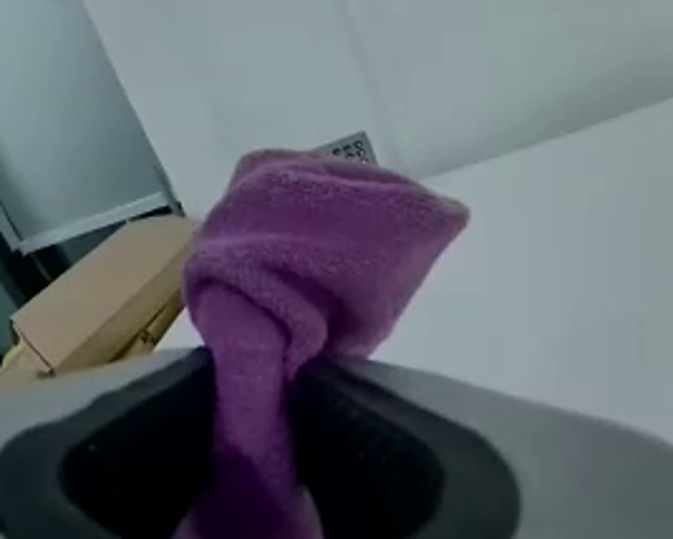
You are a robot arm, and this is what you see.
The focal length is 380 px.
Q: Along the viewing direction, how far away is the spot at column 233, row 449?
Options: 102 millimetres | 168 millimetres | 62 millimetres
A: 102 millimetres
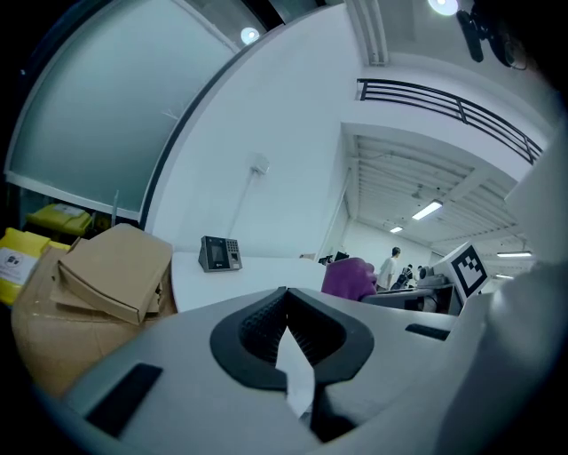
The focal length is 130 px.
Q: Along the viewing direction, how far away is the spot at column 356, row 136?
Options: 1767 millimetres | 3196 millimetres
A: 1767 millimetres
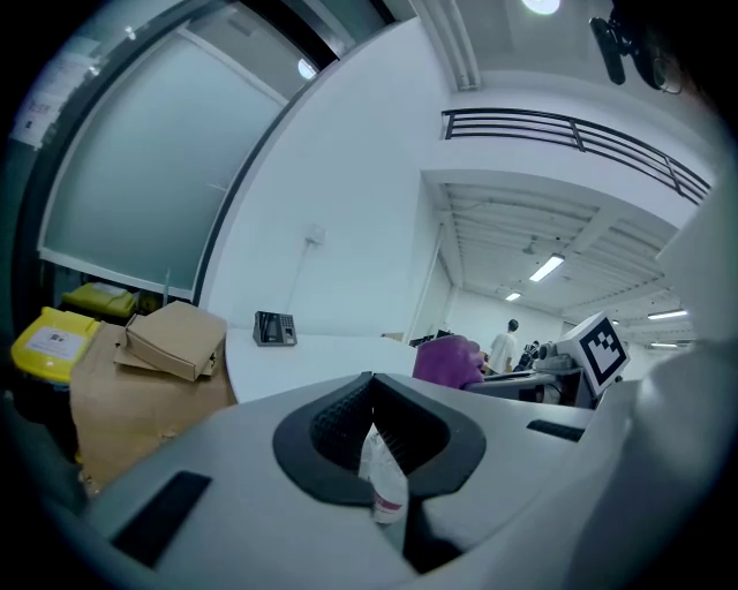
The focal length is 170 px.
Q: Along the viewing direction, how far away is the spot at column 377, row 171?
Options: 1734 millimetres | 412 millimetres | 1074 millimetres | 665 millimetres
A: 1074 millimetres
